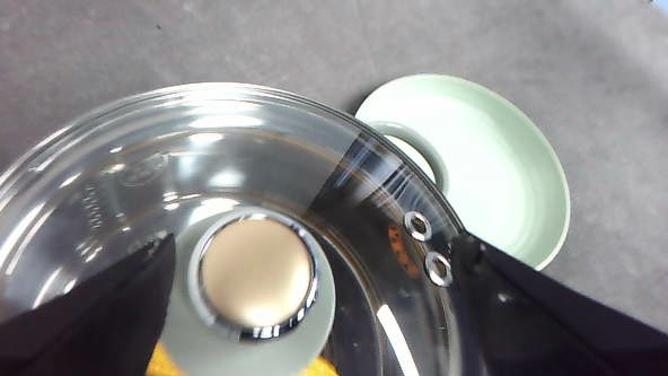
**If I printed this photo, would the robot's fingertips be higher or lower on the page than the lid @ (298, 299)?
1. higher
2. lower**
1. higher

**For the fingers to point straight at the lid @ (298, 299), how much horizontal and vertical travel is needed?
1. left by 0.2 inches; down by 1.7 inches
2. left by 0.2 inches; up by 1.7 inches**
1. left by 0.2 inches; down by 1.7 inches

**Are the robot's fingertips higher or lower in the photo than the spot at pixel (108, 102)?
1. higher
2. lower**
2. lower

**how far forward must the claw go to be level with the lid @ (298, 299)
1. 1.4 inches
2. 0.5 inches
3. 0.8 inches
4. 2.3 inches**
1. 1.4 inches

